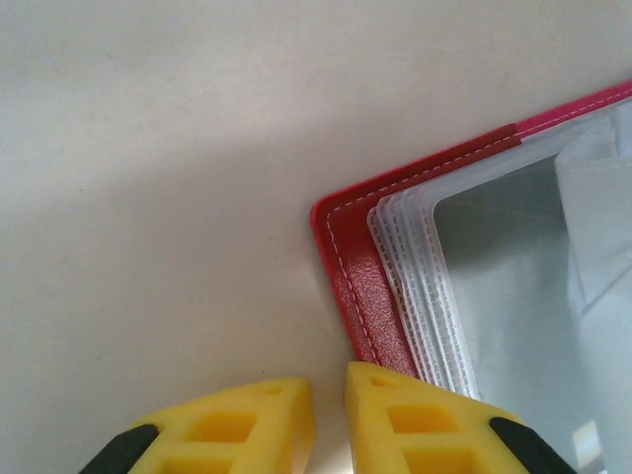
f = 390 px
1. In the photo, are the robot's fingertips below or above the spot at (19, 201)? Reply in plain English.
In the photo, the robot's fingertips are below the spot at (19, 201).
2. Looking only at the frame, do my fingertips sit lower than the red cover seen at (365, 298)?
Yes.
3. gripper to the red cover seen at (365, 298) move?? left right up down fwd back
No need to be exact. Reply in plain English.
0 in to the right, 1 in up and 0 in forward in the hand's frame.
